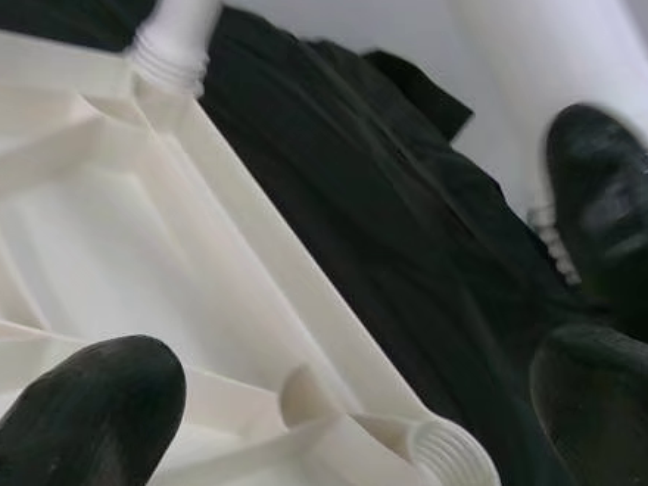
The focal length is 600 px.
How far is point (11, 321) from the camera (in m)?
0.25
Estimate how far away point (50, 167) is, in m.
0.33
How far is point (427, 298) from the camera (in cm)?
46.4
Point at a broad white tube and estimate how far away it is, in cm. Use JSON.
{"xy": [170, 49], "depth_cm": 37.4}
